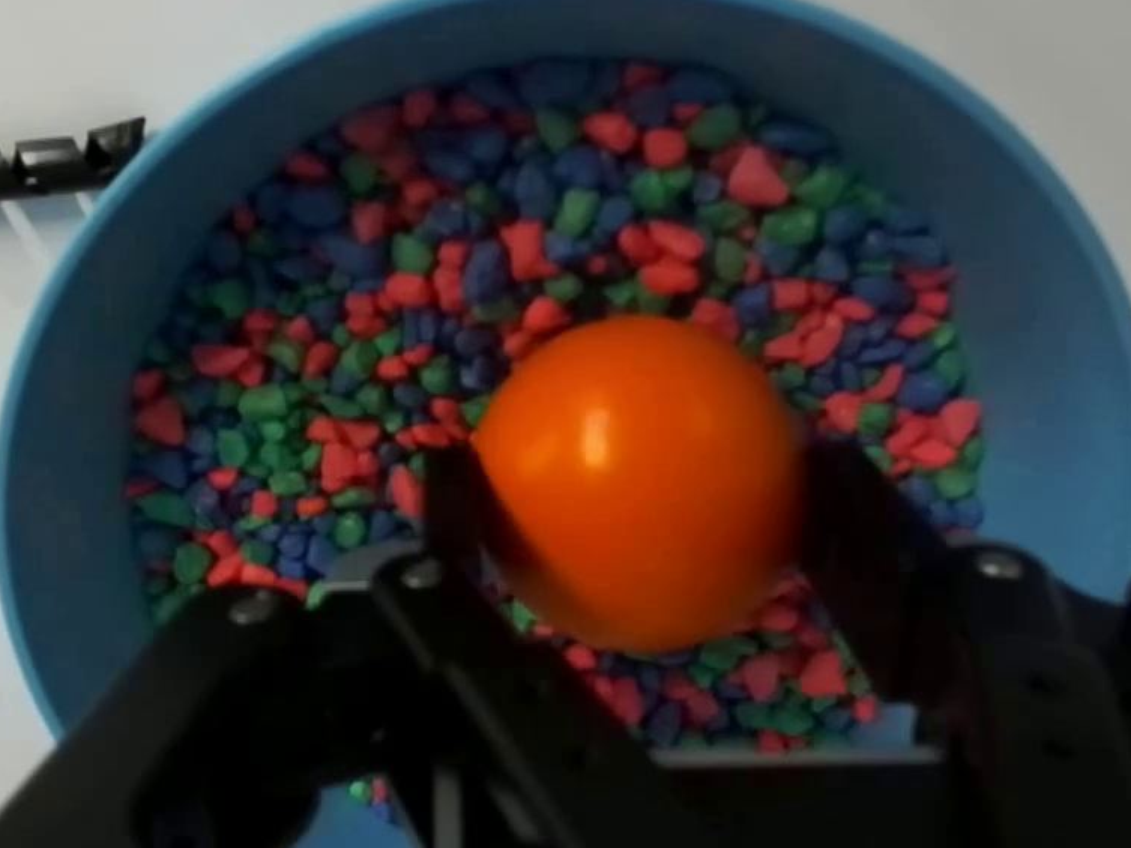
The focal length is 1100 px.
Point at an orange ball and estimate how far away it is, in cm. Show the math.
Position in the image: (639, 419)
Edge pixels: (596, 322), (707, 639)
Size in the image = sqrt((707 - 596)**2 + (639 - 322)**2) = 336 px
Real size ~ 4.9 cm
Distance = focal length * real size / size in the image = 1100 * 4.9 / 336 = 16.0 cm
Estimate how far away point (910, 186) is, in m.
0.166
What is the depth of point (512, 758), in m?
0.087
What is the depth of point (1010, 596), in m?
0.117
